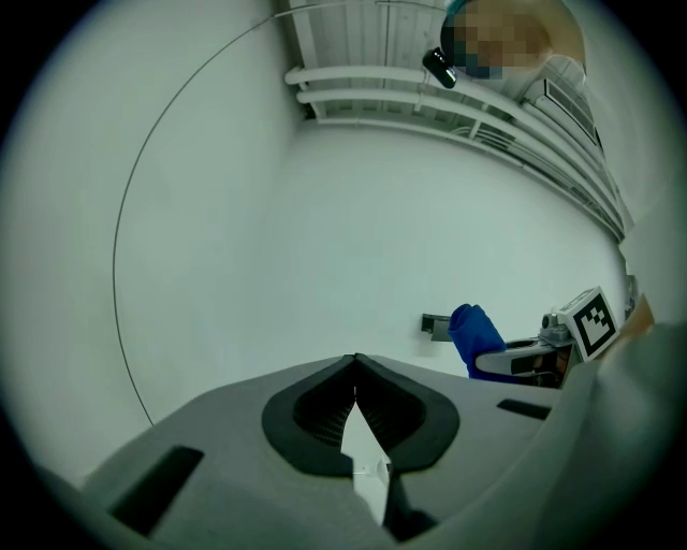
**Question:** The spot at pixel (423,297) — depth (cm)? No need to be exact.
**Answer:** 84

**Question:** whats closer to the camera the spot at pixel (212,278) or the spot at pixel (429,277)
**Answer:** spot at pixel (212,278)

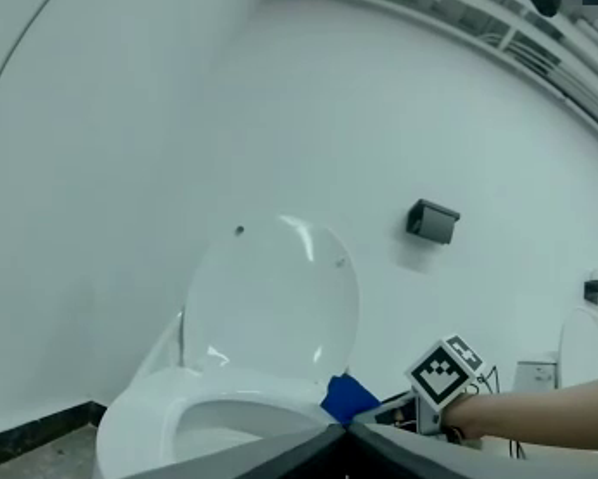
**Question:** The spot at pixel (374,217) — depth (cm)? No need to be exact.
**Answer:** 97

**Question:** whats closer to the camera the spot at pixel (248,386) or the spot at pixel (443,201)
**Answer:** spot at pixel (248,386)

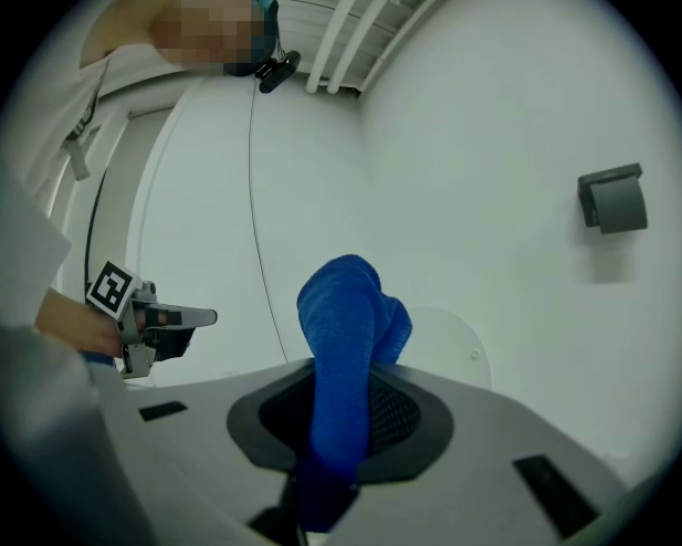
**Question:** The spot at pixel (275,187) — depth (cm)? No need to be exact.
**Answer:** 90

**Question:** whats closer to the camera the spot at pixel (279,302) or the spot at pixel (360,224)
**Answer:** spot at pixel (279,302)

